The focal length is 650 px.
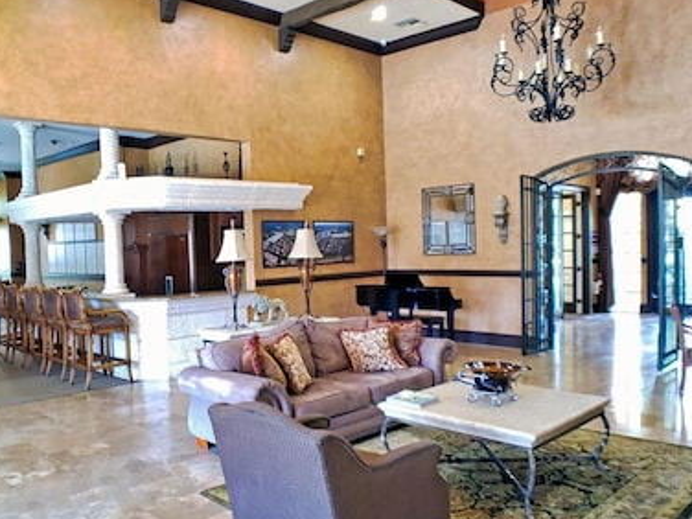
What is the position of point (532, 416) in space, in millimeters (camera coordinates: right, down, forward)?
(1056, 903, 3848)

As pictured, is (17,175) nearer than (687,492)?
No

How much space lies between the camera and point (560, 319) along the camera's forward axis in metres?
12.4

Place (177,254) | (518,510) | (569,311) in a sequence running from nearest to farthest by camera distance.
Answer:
1. (518,510)
2. (177,254)
3. (569,311)

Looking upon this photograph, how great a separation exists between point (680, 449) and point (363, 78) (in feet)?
23.3

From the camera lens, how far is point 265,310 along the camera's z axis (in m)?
6.87

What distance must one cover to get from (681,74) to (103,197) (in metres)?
6.87

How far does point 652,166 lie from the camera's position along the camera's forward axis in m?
8.40

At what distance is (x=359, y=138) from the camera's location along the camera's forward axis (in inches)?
396

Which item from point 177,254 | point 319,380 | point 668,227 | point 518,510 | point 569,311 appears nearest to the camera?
point 518,510

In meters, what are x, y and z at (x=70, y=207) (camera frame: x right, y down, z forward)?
(-3.69, -0.70, 8.43)

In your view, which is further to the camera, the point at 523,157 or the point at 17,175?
the point at 17,175

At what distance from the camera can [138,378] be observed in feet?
24.1

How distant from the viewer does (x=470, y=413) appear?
12.8ft

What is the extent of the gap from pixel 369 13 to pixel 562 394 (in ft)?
20.7

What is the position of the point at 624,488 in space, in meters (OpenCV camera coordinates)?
(1.63, 1.36, 4.02)

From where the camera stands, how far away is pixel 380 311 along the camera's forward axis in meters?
9.43

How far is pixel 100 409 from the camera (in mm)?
5983

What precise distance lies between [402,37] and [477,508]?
25.9 feet

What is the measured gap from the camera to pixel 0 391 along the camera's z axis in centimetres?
679

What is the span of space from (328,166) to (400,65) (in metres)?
2.11

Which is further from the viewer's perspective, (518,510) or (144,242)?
(144,242)

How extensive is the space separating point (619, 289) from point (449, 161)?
21.1 ft
